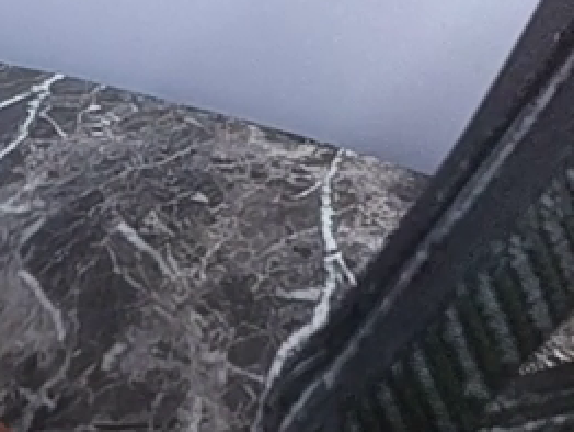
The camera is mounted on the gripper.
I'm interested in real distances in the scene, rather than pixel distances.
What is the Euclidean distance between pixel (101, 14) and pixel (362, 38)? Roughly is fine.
179 mm
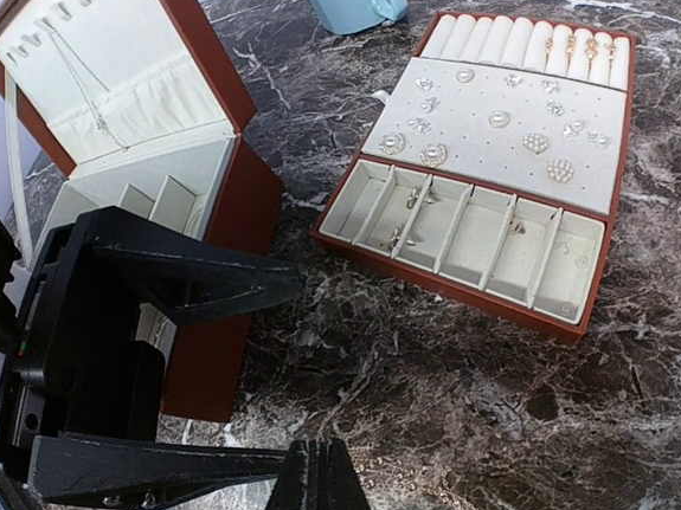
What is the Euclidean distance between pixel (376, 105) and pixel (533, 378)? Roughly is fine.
216 mm
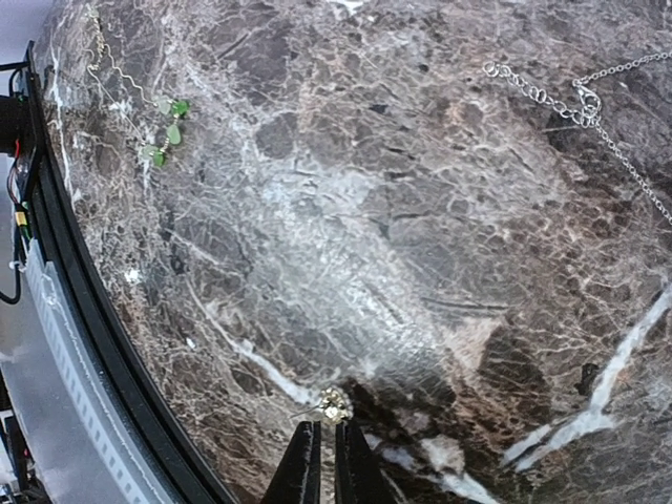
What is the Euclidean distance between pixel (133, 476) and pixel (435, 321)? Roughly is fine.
211 mm
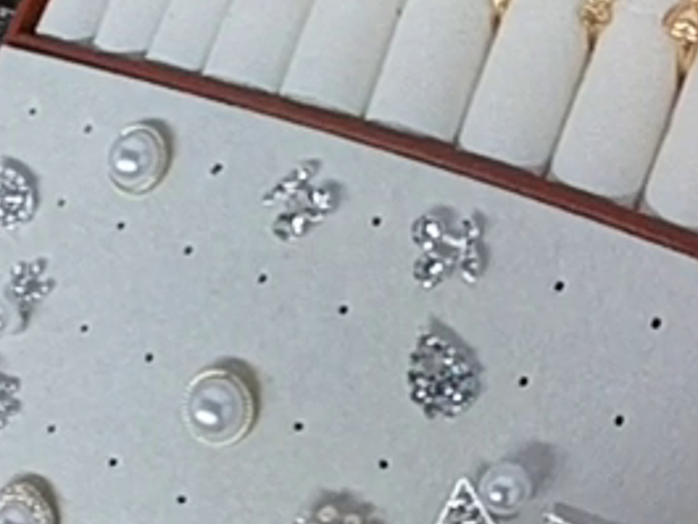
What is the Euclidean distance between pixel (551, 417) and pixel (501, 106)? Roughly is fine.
46 mm
